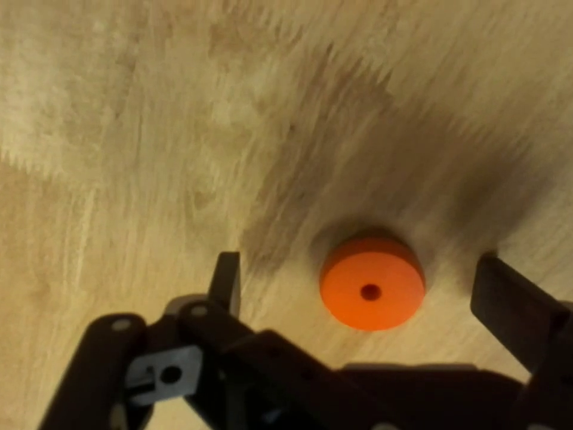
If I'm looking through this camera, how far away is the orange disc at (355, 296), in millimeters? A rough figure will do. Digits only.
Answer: 157
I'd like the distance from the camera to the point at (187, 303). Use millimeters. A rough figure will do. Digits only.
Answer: 116
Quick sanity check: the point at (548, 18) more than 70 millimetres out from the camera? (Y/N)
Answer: Y
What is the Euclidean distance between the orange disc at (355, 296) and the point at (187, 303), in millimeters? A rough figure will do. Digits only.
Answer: 66
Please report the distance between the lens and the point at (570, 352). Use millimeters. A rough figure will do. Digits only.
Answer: 93
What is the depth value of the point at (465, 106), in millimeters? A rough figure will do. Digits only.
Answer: 132
